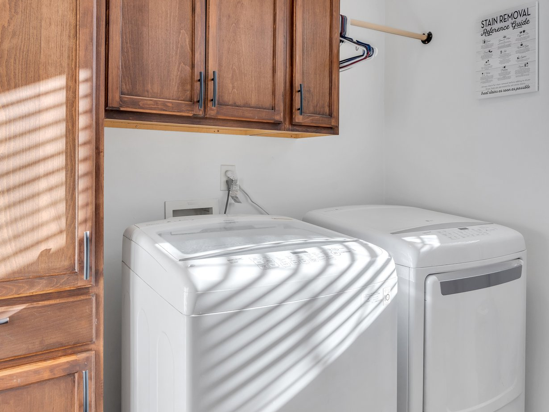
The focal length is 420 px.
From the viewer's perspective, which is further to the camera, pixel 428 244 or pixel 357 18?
pixel 357 18

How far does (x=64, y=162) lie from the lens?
995 mm

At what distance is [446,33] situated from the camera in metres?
2.13

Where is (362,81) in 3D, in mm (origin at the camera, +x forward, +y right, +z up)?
(2366, 502, 717)

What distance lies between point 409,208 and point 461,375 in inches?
31.7

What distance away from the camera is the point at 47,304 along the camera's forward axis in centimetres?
101

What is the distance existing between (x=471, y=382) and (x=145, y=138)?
1.52m

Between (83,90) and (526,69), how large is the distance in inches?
71.2

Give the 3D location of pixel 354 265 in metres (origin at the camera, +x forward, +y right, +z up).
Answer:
(1.24, 0.23, -0.17)

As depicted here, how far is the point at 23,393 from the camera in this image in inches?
39.5

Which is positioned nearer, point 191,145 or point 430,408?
point 430,408

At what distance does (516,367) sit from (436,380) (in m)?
0.48

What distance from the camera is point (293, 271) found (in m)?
1.13

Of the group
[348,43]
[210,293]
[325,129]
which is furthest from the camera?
[348,43]

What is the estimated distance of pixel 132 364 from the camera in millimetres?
1375

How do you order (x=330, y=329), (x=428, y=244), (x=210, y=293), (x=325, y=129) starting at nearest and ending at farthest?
(x=210, y=293), (x=330, y=329), (x=428, y=244), (x=325, y=129)

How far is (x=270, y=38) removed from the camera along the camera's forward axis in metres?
1.53

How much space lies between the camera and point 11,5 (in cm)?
90

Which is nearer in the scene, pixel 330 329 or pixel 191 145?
pixel 330 329

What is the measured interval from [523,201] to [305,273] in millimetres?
1272

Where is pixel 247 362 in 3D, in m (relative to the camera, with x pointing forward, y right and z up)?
(1.06, -0.07, -0.38)

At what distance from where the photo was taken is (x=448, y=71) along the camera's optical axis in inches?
84.0

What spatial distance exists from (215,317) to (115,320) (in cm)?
80
